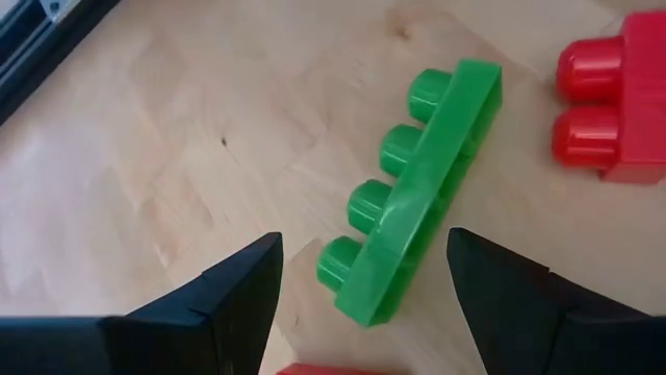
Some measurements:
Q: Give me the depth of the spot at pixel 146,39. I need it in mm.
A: 272 mm
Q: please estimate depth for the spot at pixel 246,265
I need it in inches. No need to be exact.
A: 3 in
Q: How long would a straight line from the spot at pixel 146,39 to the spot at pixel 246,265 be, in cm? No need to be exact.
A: 27 cm
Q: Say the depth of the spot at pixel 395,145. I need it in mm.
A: 160 mm
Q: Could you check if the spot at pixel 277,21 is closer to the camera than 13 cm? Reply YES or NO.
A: NO
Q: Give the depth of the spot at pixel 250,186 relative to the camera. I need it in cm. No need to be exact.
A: 21 cm
